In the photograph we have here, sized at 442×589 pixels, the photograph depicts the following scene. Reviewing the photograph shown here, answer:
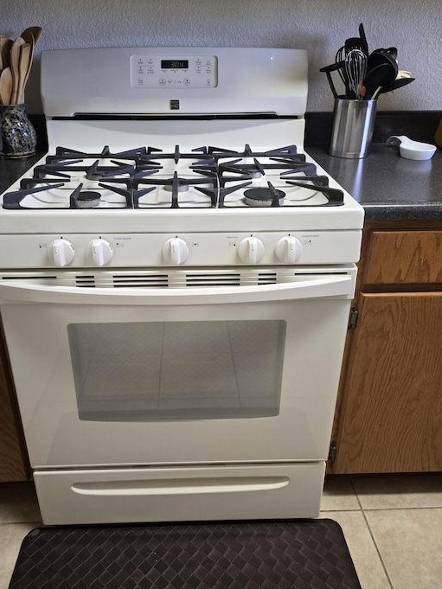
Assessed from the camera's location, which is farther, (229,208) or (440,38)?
(440,38)

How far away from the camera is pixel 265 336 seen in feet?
4.03

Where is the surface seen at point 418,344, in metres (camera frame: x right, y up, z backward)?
(0.48, -0.12, -1.35)

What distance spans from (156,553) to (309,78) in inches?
56.1

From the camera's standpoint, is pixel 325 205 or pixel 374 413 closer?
pixel 325 205

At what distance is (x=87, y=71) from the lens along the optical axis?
4.84 ft

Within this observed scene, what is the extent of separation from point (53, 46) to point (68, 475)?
4.00ft

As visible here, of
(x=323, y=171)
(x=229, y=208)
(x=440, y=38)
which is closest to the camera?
(x=229, y=208)

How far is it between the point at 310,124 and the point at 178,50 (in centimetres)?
46

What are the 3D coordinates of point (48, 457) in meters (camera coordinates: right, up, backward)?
(-0.43, -0.40, -1.34)

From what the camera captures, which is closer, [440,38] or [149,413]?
[149,413]

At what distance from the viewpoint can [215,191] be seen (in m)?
1.17

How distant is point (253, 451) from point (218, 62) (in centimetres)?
105

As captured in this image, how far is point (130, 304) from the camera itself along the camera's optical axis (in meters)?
1.13

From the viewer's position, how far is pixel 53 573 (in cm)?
136

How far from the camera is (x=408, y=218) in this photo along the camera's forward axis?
1.19m

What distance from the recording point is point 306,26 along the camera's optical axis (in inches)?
63.2

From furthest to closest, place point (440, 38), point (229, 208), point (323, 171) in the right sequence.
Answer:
point (440, 38) → point (323, 171) → point (229, 208)

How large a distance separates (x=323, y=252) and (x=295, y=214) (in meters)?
0.11

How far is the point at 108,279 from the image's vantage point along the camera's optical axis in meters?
1.14

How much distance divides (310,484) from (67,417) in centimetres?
64

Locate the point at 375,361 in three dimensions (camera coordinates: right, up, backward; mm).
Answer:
(381, -164, -1362)

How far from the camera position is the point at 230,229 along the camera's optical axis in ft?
3.65
